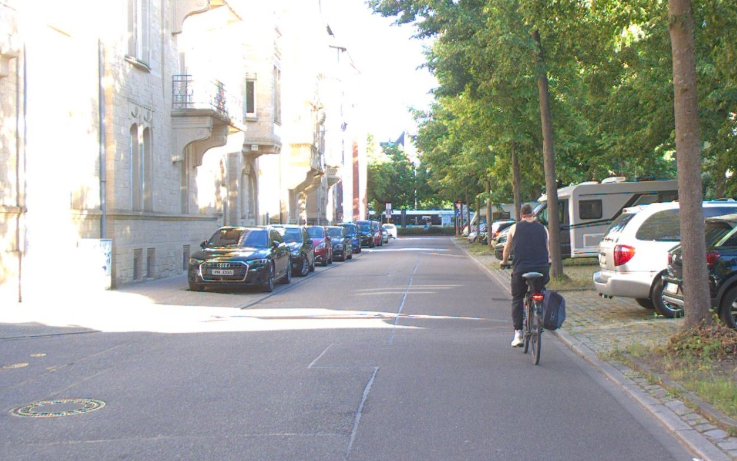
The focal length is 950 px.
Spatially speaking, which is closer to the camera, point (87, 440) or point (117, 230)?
point (87, 440)

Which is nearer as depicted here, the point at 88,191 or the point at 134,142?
the point at 88,191

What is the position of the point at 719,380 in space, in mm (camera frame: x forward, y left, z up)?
(7966, -3023, -1238)

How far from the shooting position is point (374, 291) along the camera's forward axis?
838 inches

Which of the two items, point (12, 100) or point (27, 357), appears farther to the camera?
point (12, 100)

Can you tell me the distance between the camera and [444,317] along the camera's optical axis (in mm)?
15226

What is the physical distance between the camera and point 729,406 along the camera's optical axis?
7057mm

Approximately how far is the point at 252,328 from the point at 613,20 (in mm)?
6690

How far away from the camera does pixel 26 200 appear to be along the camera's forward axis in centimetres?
1847

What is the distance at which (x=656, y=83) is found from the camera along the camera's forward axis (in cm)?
2657

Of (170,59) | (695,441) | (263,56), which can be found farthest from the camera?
(263,56)

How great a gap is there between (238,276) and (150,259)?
442 centimetres

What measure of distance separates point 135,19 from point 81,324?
38.2 feet

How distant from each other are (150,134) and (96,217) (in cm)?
400

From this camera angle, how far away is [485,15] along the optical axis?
20048 mm

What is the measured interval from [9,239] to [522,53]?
10649mm

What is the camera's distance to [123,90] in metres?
23.3

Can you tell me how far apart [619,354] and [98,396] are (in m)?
5.55

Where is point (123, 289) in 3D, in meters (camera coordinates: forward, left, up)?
(22.16, 5.55, -1.26)

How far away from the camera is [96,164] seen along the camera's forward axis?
2229cm

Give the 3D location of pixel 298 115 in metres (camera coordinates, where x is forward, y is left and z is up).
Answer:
(51.80, 3.79, 5.91)

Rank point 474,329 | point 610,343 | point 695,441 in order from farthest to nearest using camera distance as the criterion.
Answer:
point 474,329 → point 610,343 → point 695,441

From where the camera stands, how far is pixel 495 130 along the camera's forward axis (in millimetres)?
33317
